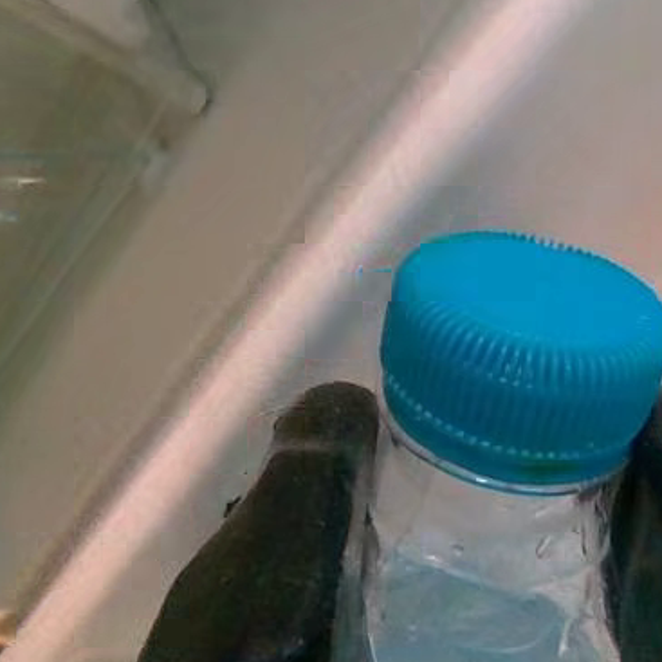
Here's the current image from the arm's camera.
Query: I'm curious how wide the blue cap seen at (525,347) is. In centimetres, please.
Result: 2.9 cm
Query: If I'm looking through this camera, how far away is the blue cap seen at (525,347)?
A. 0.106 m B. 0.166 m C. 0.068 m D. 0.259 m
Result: C
